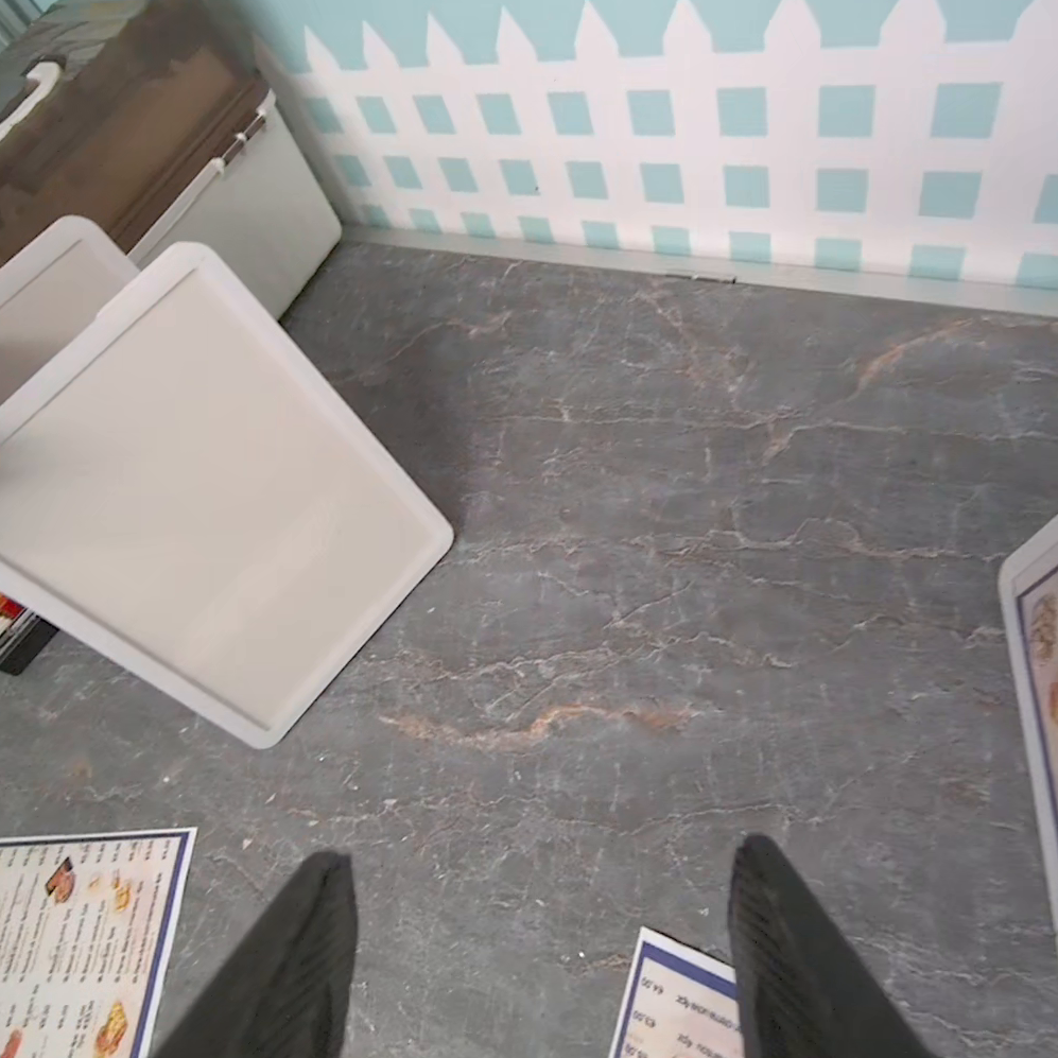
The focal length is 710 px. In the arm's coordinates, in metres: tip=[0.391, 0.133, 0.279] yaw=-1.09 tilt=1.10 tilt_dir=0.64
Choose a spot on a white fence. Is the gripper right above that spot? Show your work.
White fence: at (1054, 50)
Spot straight below the gripper: (716, 1001)
Error right in the image ≈ 0.226 m
Error up in the image ≈ 0.362 m
Image right, in the arm's axes = (cos(yaw), sin(yaw)) = (cos(-1.09), sin(-1.09)) = (0.462, -0.887)
Image up, in the arm's axes = (-sin(yaw), cos(yaw)) = (0.887, 0.462)
Move = error right · image right + error up · image up = 0.226 · (0.462, -0.887) + 0.362 · (0.887, 0.462) = (0.426, -0.033) m
Target = tip + move = (0.391, 0.133) + (0.426, -0.033) = (0.817, 0.100) m
Distance to move = √(0.426² + (-0.033)²) = 0.427 m
Lined up (within 0.02 m)? 0.427 ≥ 0.02, so no
